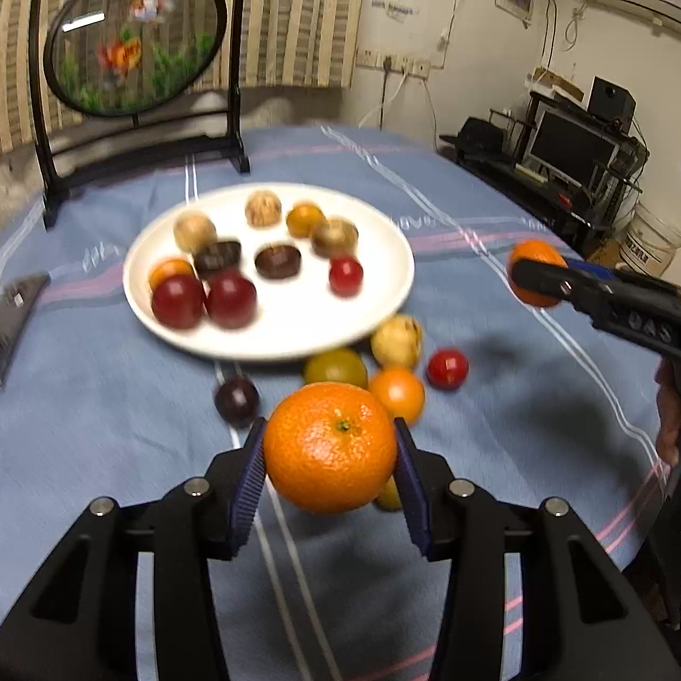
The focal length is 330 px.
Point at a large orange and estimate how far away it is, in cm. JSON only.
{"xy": [329, 444], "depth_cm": 9.2}
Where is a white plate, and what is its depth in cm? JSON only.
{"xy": [299, 321], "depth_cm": 25.4}
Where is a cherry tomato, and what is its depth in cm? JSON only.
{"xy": [448, 364], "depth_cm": 21.4}
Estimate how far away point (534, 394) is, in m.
0.227
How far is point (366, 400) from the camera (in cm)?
10.5
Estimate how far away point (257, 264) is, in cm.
27.3
